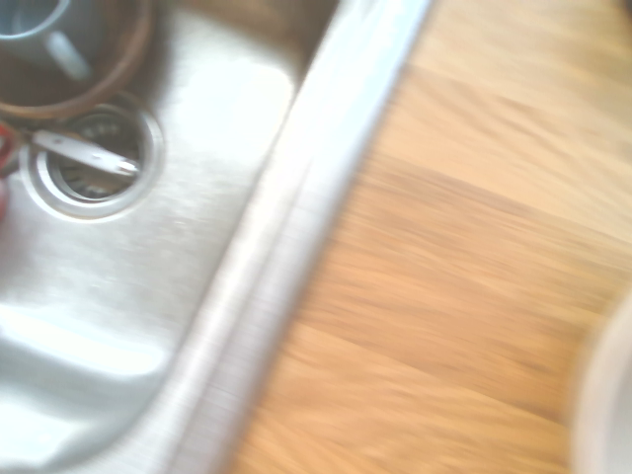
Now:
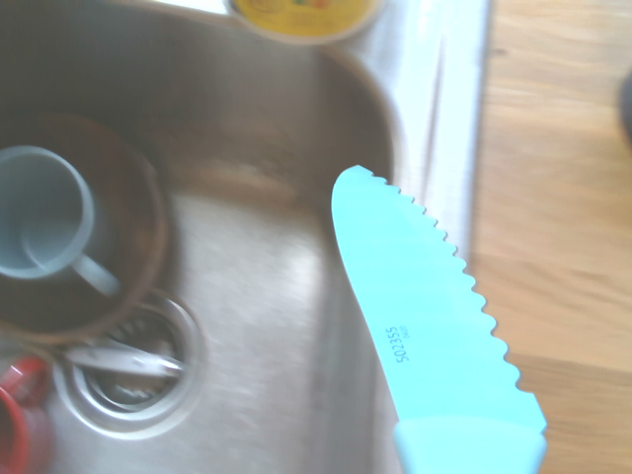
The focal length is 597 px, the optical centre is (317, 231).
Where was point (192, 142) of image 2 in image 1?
out of view
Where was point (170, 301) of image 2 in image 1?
[139, 111]
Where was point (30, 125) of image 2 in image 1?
out of view
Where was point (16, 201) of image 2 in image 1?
out of view
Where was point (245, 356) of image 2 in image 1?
[200, 175]
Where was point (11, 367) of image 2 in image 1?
out of view
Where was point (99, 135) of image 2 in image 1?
out of view
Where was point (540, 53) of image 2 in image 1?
out of view
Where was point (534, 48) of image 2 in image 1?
out of view
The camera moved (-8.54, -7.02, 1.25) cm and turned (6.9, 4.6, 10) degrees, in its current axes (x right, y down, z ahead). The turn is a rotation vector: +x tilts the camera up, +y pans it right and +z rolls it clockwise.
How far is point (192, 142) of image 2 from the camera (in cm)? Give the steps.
Match in image 1: out of view, so can't triangulate
Depth by eye ≈ 52.5 cm
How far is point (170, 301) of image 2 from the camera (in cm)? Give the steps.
Match in image 1: (139, 111)
Lens distortion: small
Corrected for the turn = (139, 111) rotated by (-6.9, -4.6, -10) degrees = (76, 219)
Disparity in x = 76 - 170 = -94 px
Pixels from centre = 76 - 317 = -241 px
Depth = (focal length * move right - pixels from centre * move ahead) / disparity = (597 * (-8.54) - (-241) * 1.25) / (-94) = (-5098.38 - (-301.25)) / (-94) = -4797.13 / (-94) = 51.0 cm
